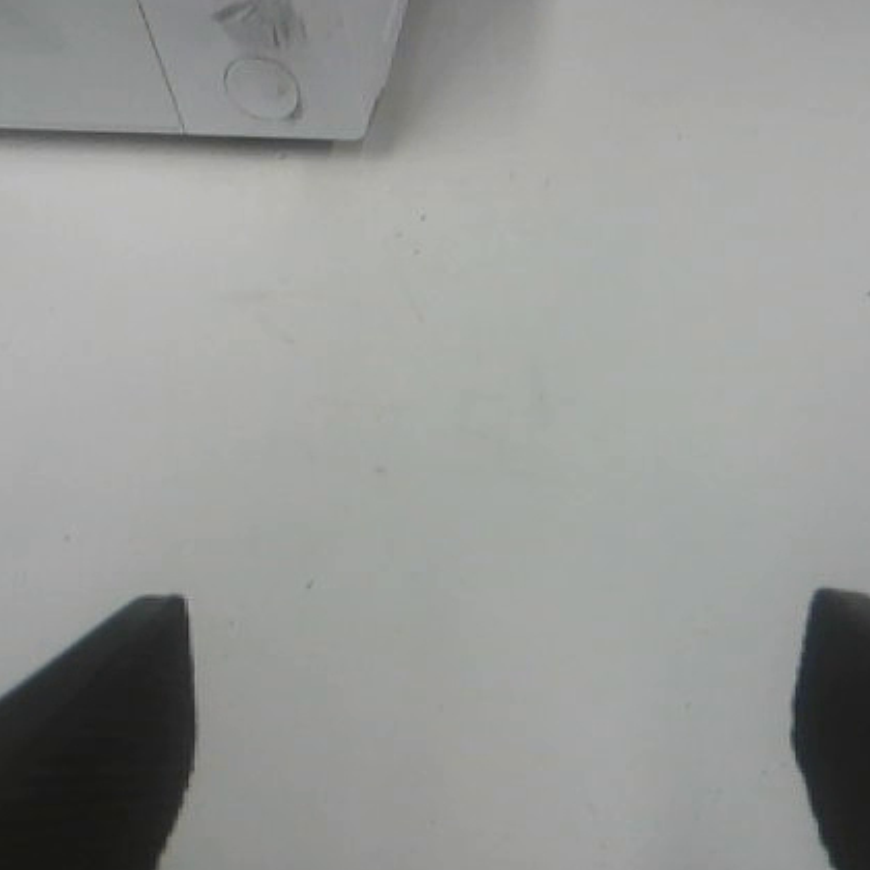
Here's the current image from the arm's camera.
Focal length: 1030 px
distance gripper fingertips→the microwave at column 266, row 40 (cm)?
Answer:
The microwave at column 266, row 40 is located 40.8 cm from the end effector's fingertips.
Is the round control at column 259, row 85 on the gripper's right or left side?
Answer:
The round control at column 259, row 85 is positioned to the gripper's left.
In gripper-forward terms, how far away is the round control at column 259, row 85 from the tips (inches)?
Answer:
For the fingertips to be even with the round control at column 259, row 85, the arm must advance 16.1 in.
